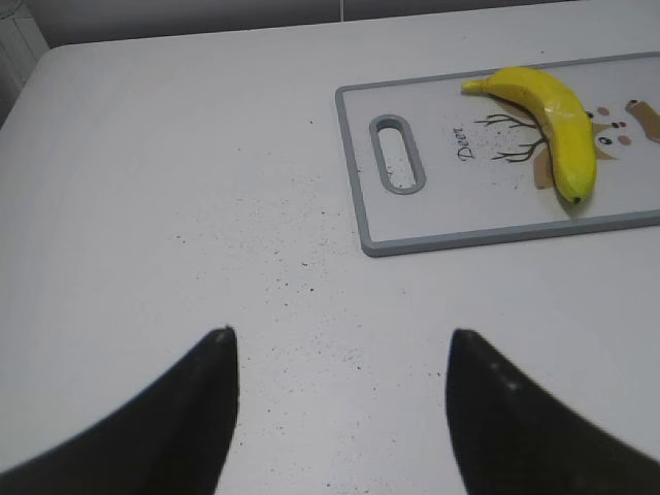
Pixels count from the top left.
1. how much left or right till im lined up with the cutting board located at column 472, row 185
right 4.7 in
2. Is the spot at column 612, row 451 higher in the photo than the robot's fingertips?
no
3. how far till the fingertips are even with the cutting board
13.2 in
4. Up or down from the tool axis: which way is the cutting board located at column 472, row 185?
down
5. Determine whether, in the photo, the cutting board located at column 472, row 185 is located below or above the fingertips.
above
